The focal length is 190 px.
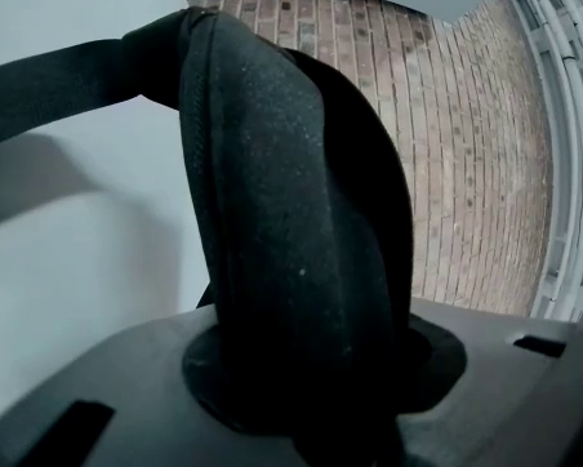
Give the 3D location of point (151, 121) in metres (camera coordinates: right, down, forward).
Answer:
(-0.180, -0.127, 0.195)

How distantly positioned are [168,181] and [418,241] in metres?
0.668

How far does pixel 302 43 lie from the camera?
0.391m

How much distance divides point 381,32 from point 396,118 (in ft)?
1.025

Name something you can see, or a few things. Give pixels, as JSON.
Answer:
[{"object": "flat webbing strap", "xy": [23, 111]}, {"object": "thick padded black strap", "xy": [283, 252]}]

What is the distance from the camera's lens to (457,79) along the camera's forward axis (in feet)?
1.348

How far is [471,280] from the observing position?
62.4 cm

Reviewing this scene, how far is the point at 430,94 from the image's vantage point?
43.3 centimetres

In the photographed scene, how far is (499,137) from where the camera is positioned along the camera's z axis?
470mm

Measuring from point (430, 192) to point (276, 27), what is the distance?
707 mm

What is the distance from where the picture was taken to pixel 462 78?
1.338 ft

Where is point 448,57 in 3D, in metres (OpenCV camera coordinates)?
(0.570, -0.631, 0.387)

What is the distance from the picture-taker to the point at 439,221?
0.546 meters

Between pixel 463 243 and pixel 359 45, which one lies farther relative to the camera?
pixel 463 243

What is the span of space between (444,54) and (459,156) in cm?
40.6

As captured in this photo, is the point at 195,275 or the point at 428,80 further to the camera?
the point at 428,80

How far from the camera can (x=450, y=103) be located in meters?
0.439

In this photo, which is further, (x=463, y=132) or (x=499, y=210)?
(x=499, y=210)
